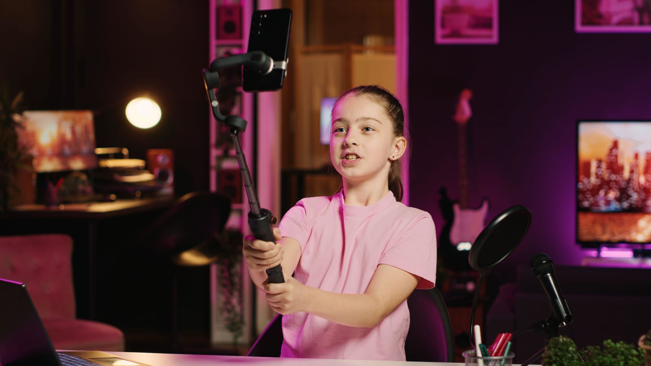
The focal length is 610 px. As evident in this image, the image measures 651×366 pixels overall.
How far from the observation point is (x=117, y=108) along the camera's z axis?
14.8ft

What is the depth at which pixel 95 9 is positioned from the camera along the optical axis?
4.50m

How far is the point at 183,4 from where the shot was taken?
14.5 ft

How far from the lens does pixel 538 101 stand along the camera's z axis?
4.66 m

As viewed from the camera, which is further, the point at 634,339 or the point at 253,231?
the point at 634,339

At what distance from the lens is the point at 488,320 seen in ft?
8.21

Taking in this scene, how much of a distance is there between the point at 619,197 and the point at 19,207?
4021 millimetres

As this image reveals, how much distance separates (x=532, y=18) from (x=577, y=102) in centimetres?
72

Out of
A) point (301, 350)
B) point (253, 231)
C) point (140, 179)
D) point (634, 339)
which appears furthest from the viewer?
point (140, 179)

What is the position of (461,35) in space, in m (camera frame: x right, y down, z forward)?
(1.03, -1.12, 4.65)

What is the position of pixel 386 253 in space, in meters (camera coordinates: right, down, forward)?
(0.12, 0.14, 1.21)

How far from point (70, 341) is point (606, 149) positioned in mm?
3847

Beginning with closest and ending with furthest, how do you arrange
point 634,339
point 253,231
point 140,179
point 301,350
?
point 253,231 < point 301,350 < point 634,339 < point 140,179

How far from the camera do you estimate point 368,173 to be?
4.14 ft

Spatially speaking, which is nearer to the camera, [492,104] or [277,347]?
[277,347]

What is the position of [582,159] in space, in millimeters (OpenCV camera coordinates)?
(1904, -175, 4562)

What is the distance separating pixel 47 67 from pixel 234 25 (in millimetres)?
1379

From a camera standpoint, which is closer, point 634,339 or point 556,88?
point 634,339

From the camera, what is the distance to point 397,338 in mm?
1259

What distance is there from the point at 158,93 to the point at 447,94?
2.15 metres

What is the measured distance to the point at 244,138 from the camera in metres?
4.27

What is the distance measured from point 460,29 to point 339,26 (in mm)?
3657

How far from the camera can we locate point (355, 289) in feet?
4.11
